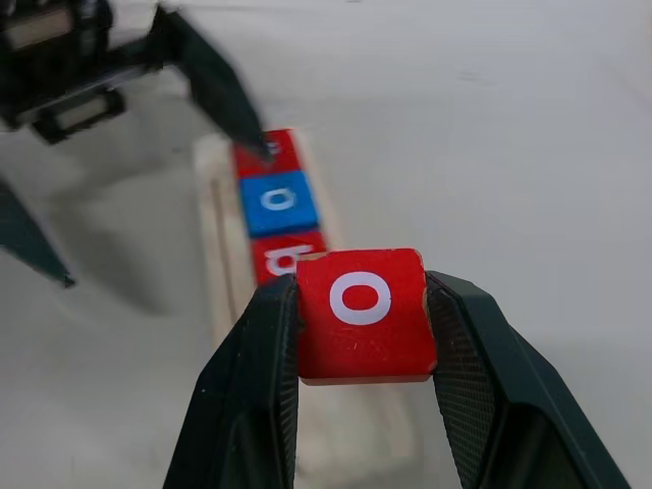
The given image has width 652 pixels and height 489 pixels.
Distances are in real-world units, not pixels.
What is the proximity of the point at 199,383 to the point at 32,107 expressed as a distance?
0.16 meters

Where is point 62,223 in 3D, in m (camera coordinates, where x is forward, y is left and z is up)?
(0.181, 0.117, 0.010)

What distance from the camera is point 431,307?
0.09 meters

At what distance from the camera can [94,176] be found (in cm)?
19.8

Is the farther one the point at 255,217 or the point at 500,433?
the point at 255,217

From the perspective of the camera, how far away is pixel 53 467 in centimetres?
12.8

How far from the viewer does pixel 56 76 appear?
0.538 feet

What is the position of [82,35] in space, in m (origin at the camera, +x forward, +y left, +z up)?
(0.158, 0.095, 0.083)

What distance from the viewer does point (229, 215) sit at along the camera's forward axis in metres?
0.18

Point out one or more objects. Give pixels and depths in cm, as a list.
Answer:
- red block [286, 154]: 20.2 cm

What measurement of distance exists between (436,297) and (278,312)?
3.5 cm

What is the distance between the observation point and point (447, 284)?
0.09 m

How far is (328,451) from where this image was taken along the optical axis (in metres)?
0.13

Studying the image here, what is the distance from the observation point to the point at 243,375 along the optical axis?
0.06 meters

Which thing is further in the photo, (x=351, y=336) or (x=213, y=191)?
(x=213, y=191)

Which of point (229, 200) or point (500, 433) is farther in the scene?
point (229, 200)

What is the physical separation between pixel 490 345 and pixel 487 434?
1.4cm

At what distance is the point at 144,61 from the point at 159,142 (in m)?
0.04
